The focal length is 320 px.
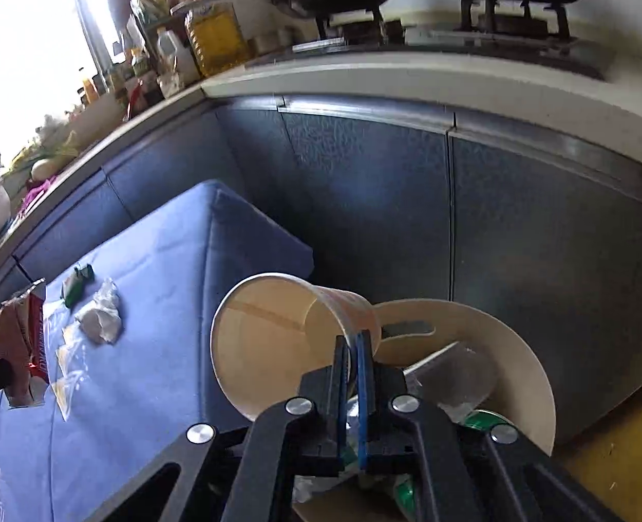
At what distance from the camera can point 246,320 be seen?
150mm

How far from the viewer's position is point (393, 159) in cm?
42.1

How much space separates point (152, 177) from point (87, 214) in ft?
0.745

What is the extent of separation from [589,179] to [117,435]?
48.2cm

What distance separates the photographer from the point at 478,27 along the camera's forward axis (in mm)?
356

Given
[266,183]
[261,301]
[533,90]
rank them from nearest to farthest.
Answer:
[261,301]
[533,90]
[266,183]

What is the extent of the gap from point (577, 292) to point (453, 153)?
22.8cm

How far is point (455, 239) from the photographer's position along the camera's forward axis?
0.420 m

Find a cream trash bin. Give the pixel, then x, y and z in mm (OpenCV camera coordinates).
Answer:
(530, 368), at (156, 82, 189)

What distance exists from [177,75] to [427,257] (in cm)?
99.3

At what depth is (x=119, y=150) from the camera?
0.707 meters

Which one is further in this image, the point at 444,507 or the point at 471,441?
the point at 471,441

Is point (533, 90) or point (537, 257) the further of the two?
point (537, 257)

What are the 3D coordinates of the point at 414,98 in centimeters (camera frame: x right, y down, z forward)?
(9.8, -17.9, 30.1)

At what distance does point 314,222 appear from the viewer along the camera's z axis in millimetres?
786

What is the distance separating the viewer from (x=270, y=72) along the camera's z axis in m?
0.487

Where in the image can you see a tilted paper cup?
(268, 342)

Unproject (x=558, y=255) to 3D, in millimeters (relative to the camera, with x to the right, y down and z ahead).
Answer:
(268, -7, 283)

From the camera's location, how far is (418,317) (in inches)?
10.48
